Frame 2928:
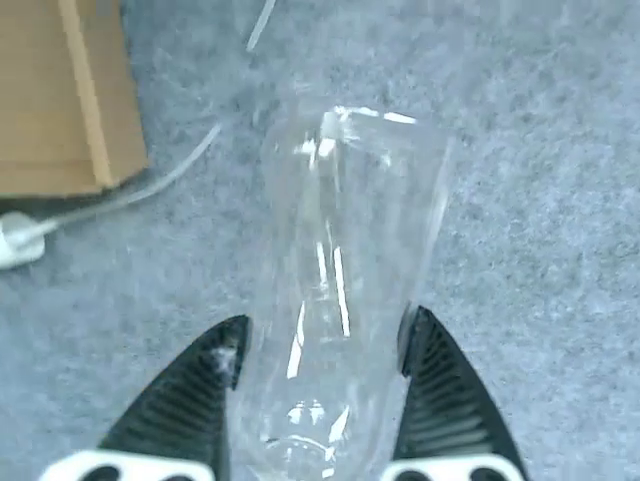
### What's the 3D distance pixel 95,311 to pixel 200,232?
7.2 cm

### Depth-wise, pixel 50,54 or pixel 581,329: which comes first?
pixel 50,54

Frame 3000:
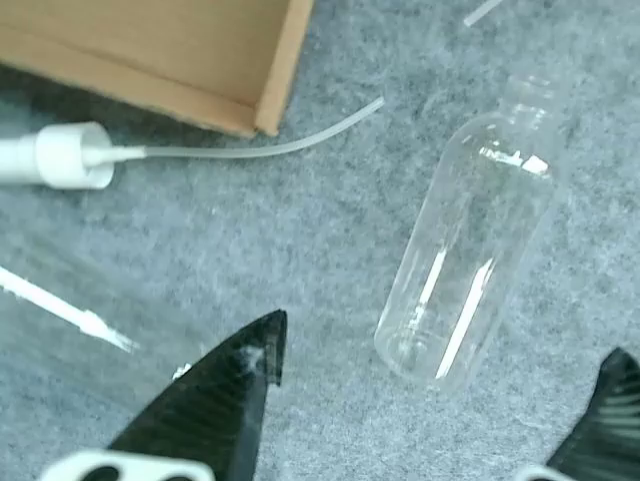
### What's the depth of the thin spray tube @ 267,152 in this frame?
17.1 cm

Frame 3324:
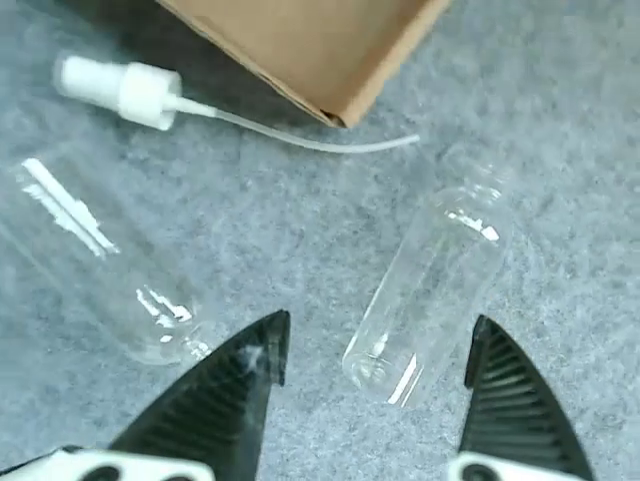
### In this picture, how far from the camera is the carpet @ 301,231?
20.6 cm

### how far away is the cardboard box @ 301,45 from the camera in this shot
18.5 cm

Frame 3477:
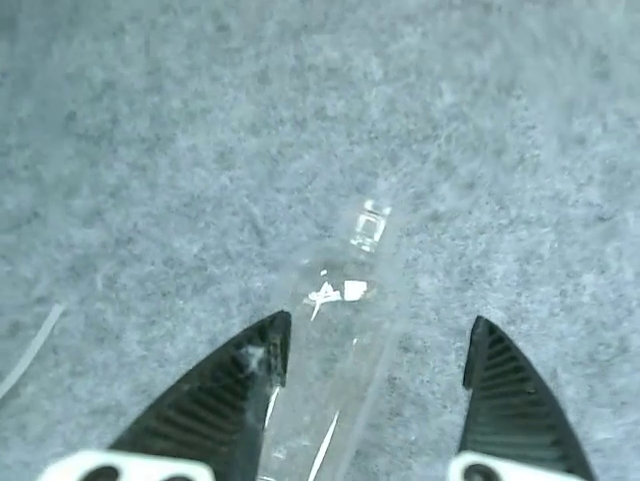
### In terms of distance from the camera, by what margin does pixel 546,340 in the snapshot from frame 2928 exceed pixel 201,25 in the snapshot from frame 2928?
4.8 cm

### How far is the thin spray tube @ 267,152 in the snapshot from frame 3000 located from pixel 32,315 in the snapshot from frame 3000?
12.8 cm

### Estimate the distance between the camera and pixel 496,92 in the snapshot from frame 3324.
19.9 cm

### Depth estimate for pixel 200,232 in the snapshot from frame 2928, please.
21.3 cm

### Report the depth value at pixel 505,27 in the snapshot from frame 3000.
15.7 cm

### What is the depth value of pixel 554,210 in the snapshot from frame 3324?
21.5 cm

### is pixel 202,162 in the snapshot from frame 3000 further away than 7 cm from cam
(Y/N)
Y

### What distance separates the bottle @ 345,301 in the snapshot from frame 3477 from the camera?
15.8 cm

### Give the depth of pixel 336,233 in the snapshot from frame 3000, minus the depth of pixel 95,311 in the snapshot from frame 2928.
-4.7 cm

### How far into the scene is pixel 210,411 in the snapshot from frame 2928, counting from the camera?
9.0 cm

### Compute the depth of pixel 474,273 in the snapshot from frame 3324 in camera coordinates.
21.9 cm

